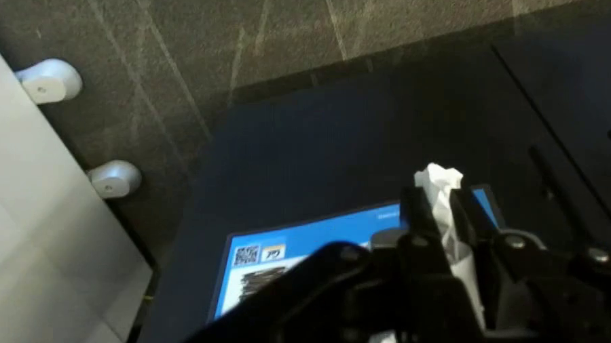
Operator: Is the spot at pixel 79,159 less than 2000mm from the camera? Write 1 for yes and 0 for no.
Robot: 1
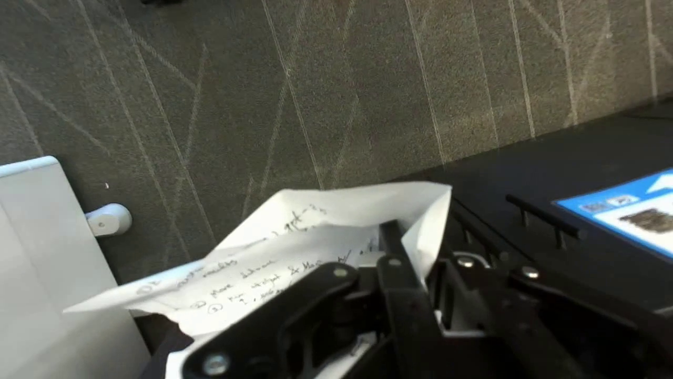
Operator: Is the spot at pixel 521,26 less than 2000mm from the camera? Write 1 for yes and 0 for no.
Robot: 1
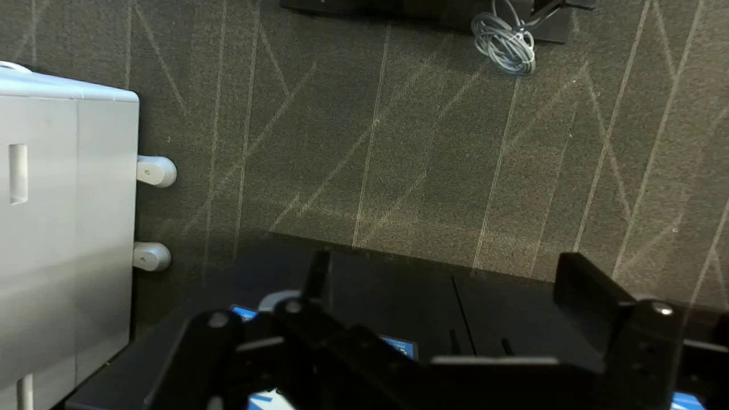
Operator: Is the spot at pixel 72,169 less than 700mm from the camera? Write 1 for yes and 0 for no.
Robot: 0
